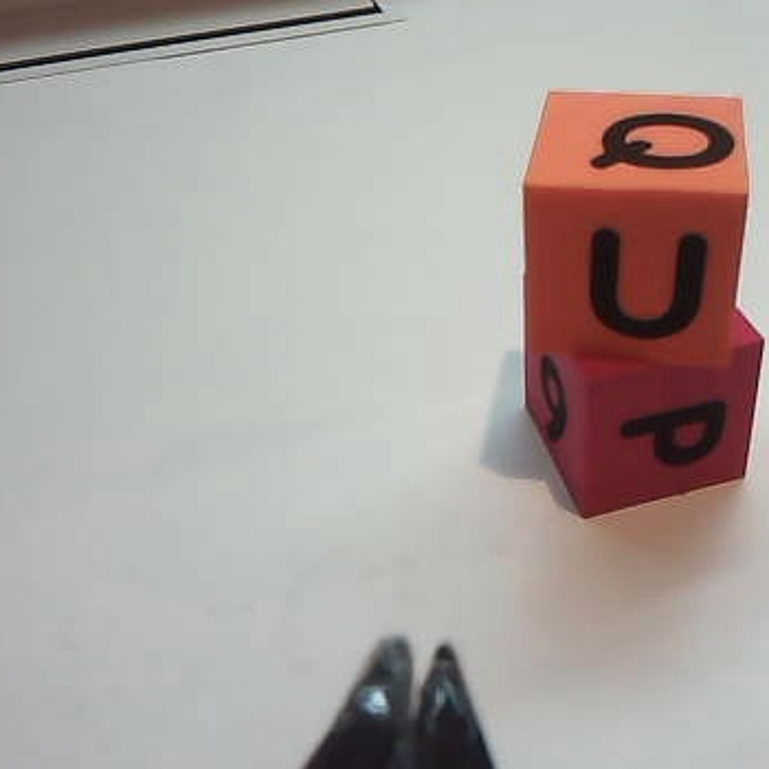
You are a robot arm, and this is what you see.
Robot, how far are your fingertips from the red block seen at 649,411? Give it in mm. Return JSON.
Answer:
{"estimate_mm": 175}
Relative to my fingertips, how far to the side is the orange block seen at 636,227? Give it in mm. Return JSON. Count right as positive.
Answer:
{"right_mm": 36}
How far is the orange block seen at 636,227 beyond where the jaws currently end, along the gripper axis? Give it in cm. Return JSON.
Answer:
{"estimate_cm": 14.6}
